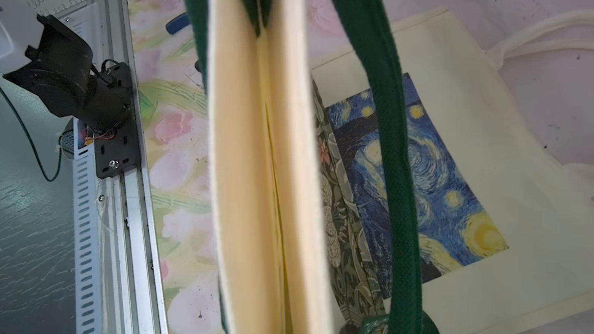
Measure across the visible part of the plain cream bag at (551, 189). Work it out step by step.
Actual size ≈ 33.2 cm
Edges: (537, 24), (562, 317)
Size in pixels = √((562 − 537)² + (317 − 24)²) = 294 px
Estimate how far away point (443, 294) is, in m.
0.291
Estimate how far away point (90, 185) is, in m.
0.424
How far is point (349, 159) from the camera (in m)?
0.341
